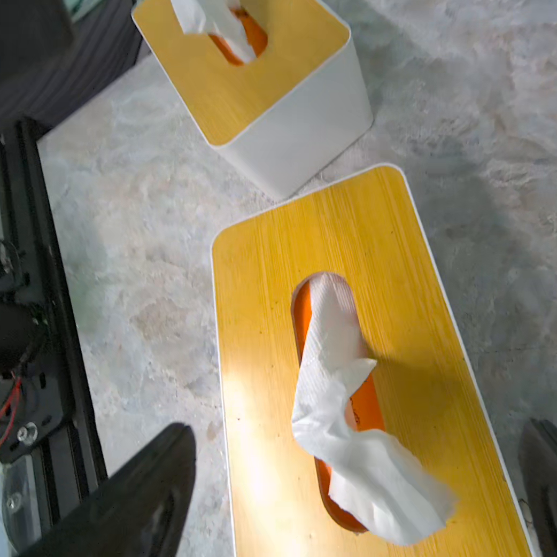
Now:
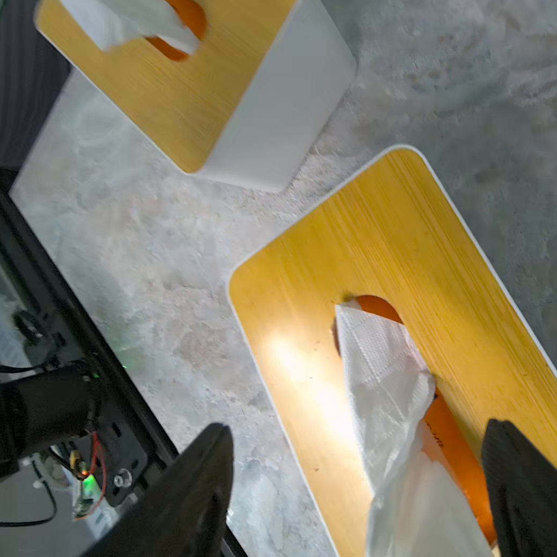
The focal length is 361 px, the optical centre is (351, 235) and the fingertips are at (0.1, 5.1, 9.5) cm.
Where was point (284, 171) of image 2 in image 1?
[289, 184]
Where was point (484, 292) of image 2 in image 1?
[427, 293]
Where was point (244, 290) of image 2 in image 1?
[226, 247]
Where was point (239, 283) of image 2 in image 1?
[224, 240]
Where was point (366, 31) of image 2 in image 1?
[387, 99]
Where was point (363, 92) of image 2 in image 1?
[372, 143]
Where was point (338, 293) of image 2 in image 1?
[306, 266]
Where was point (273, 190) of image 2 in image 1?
[275, 197]
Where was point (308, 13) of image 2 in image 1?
[346, 61]
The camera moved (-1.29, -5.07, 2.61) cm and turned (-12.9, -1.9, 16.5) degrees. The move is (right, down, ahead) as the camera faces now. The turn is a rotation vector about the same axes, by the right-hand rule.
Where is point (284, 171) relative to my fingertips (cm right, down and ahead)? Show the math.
Same point in image 1: (289, 184)
Lens distortion: small
Corrected for the turn = (289, 184) rotated by (12.9, 1.9, -16.5) degrees = (274, 118)
Parallax in y = 118 - 171 = -53 px
Pixels from centre = 118 - 235 = -117 px
Depth = (focal length * move down - pixels from centre * move ahead) / parallax = (361 * (-5.07) - (-117) * 2.61) / (-53) = (-1830.27 - (-305.37)) / (-53) = -1524.9 / (-53) = 28.8 cm
Right of the camera ≈ -5.4 cm
Down from the camera ≈ -4.8 cm
From the fingertips = (right, down, depth) - fingertips = (-5.4, -4.8, 28.8) - (0.1, 5.1, 9.5) = (-5.5, -9.9, 19.3) cm
If I closed now, would that point be between the fingertips? no
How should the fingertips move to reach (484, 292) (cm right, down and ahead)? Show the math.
Same point in image 1: (427, 293)
Lens distortion: small
Corrected for the turn = (427, 293) rotated by (12.9, 1.9, -16.5) degrees = (441, 187)
Parallax in y = 187 - 292 = -105 px
Pixels from centre = 187 - 235 = -48 px
Depth = (focal length * move down - pixels from centre * move ahead) / parallax = (361 * (-5.07) - (-48) * 2.61) / (-105) = (-1830.27 - (-125.28)) / (-105) = -1704.99 / (-105) = 16.2 cm
Right of the camera ≈ 5.9 cm
Down from the camera ≈ 2.4 cm
From the fingertips = (right, down, depth) - fingertips = (5.9, 2.4, 16.2) - (0.1, 5.1, 9.5) = (5.8, -2.7, 6.7) cm
If I closed now, would that point be between the fingertips? no
